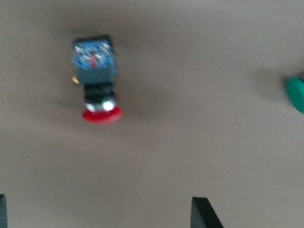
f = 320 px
Q: What movement along the gripper's own three axes takes its tips to the red button near 95,80?
A: left by 1.2 centimetres / up by 5.3 centimetres / forward by 12.6 centimetres
